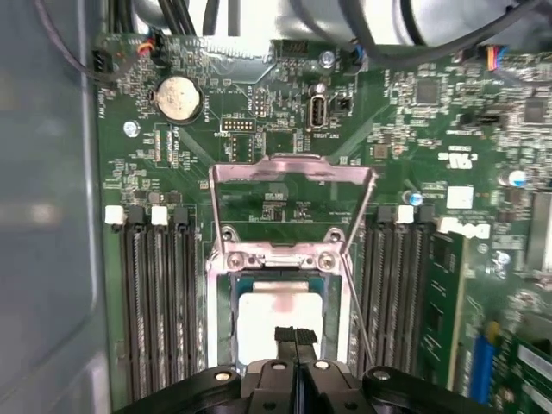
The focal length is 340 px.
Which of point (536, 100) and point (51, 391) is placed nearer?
point (51, 391)

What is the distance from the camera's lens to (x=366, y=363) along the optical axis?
0.190 meters

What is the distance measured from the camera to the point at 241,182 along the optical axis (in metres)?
0.173

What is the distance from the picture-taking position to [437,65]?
17.1 centimetres

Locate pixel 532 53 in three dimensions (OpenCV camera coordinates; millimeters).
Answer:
(131, -81, 172)

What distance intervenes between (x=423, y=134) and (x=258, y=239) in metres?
0.101

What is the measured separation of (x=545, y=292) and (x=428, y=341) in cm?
7.8

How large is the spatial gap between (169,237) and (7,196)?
0.073 meters

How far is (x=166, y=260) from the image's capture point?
174 mm

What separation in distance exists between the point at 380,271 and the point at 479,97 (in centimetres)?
10.3

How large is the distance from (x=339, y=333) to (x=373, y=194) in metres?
0.078

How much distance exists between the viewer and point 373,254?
0.180 m

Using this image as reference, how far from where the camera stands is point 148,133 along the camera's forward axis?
167 millimetres

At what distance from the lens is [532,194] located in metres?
0.183

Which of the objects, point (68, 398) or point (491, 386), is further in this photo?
point (491, 386)

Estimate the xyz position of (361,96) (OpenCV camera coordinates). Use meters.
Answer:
(0.043, -0.058, 0.171)

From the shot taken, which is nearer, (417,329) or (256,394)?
(256,394)

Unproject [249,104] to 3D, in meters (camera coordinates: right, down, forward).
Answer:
(-0.013, -0.053, 0.168)

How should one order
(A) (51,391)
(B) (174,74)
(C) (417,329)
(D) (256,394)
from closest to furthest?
(D) (256,394) < (A) (51,391) < (B) (174,74) < (C) (417,329)

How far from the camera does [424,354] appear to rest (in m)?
0.180

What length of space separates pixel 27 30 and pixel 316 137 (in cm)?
12.3

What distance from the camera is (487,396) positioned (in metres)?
0.185

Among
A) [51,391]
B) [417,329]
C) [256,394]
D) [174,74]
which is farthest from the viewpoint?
[417,329]
